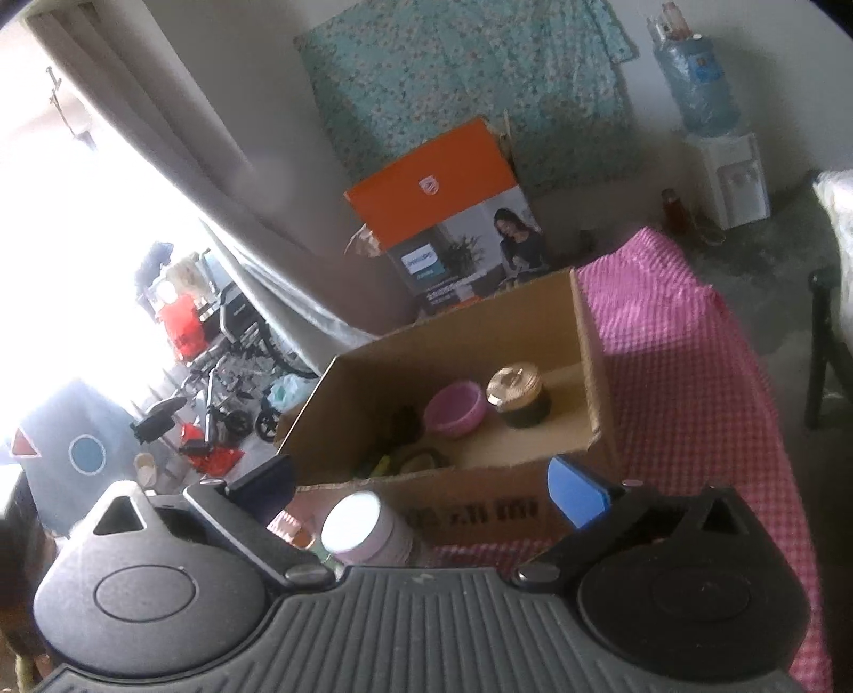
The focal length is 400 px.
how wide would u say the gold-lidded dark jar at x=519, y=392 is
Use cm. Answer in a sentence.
The breadth of the gold-lidded dark jar at x=519, y=392 is about 4.9 cm.
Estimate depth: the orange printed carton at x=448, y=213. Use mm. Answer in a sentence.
The range from the camera to the orange printed carton at x=448, y=213 is 964 mm.
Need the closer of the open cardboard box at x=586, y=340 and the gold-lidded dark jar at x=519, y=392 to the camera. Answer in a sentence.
The open cardboard box at x=586, y=340 and the gold-lidded dark jar at x=519, y=392 differ in depth, and the closer of them is the open cardboard box.
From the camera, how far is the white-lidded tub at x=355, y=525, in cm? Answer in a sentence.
Seen from the camera, the white-lidded tub at x=355, y=525 lies at a depth of 23.5 cm.
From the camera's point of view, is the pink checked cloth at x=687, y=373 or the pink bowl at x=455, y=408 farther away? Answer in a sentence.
Of the pink bowl at x=455, y=408 and the pink checked cloth at x=687, y=373, the one sitting further away is the pink bowl.
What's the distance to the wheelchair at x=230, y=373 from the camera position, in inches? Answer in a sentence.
The wheelchair at x=230, y=373 has a depth from the camera of 61.6 in.
